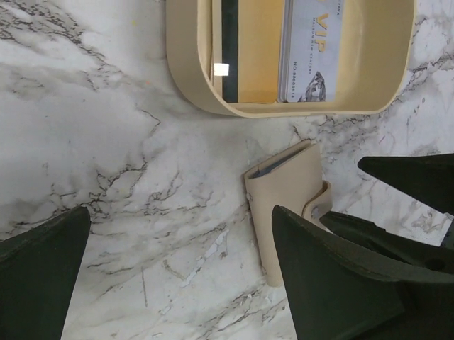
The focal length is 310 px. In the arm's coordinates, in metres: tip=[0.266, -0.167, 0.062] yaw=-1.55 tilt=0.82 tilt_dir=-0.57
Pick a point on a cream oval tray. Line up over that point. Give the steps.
Cream oval tray: at (378, 19)
Spot straight below the gripper: (140, 189)
Error right in the image ≈ 0.192 m
Error up in the image ≈ 0.118 m
Image right, in the arm's axes = (cos(yaw), sin(yaw)) = (cos(-1.55), sin(-1.55)) = (0.021, -1.000)
Image up, in the arm's axes = (-sin(yaw), cos(yaw)) = (1.000, 0.021)
Move = error right × image right + error up × image up = 0.192 × (0.021, -1.000) + 0.118 × (1.000, 0.021) = (0.122, -0.190) m
Target = tip + move = (0.266, -0.167) + (0.122, -0.190) = (0.388, -0.357) m
Length of the move = √(0.122² + (-0.190)²) = 0.226 m
Already lined up (within 0.02 m)? 0.226 ≥ 0.02, so no
